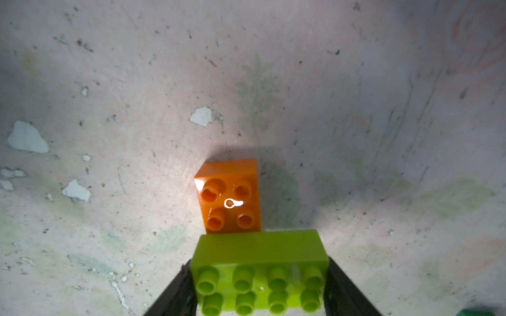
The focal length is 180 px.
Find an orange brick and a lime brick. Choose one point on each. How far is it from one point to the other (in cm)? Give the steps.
Orange brick: pixel (225, 180), depth ≈ 8.8 cm
Lime brick: pixel (261, 270), depth ≈ 7.6 cm
Difference in the image plane ≈ 3.9 cm
Depth difference = 8.8 − 7.6 = 1.2 cm
Distance = √(difference in the image plane² + depth difference²) = √(3.9² + 1.2²) = 4.1 cm
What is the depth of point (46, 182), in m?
0.111
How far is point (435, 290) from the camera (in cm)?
14.8
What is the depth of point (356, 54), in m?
0.089
